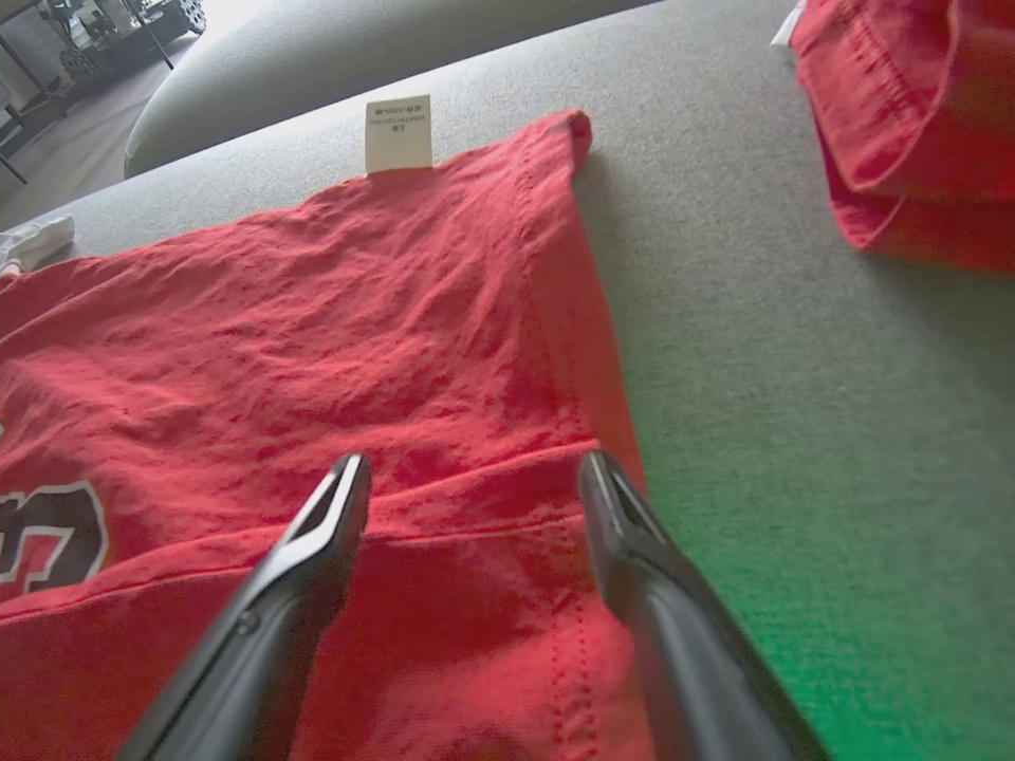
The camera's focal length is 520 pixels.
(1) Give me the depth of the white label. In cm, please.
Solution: 20.1 centimeters
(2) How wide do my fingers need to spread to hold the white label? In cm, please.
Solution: 2.5 centimeters
